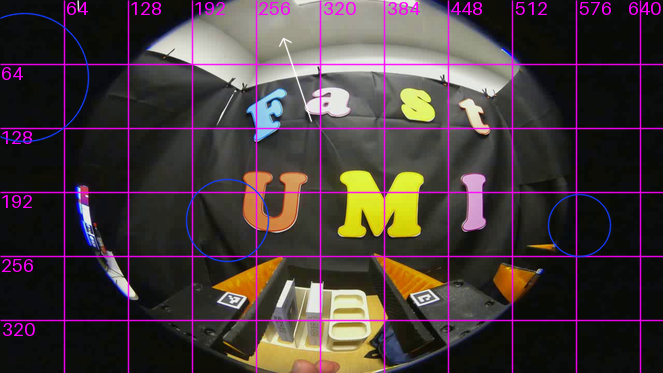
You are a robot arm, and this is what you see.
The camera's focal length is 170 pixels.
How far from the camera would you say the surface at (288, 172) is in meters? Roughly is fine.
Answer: Approx. 0.64 meters
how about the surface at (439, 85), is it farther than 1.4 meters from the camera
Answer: No
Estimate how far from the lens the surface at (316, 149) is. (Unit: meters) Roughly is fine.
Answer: Approx. 0.64 meters
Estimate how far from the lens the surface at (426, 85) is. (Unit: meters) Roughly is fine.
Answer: Approx. 0.59 meters
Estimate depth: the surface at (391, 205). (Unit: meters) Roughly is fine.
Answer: Approx. 0.56 meters
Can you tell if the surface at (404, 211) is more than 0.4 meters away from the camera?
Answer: Yes
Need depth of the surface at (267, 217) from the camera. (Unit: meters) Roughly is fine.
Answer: Approx. 0.61 meters
